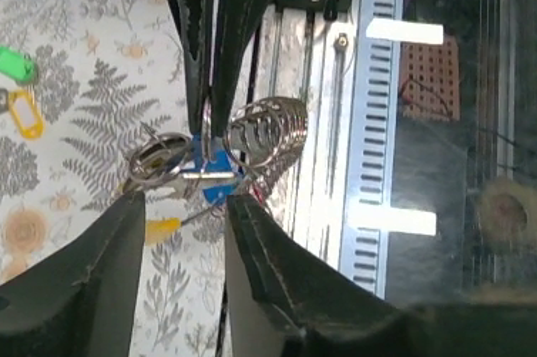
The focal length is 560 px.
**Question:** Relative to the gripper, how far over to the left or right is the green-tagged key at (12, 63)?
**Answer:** 16.6 cm left

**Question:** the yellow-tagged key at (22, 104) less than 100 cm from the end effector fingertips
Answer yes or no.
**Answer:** yes

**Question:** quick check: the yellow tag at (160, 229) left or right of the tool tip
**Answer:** left

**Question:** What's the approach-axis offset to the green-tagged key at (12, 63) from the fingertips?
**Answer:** roughly 30.1 cm

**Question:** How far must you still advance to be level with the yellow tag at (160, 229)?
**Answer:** roughly 16.4 cm

